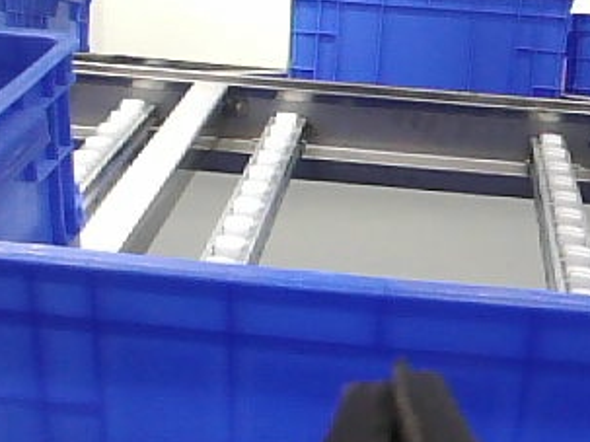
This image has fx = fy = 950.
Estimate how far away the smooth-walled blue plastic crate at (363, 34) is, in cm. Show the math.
Physical size ≈ 38.8 cm
Opposite edges: (293, 27), (563, 48)
Size in pixels = √((563 − 293)² + (48 − 27)²) = 271 px
Distance = focal length × physical size / size in pixels = 950 × 38.8 / 271 = 136.0 cm
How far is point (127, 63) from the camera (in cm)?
113.2
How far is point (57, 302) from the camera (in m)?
0.438
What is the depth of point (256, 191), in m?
0.882
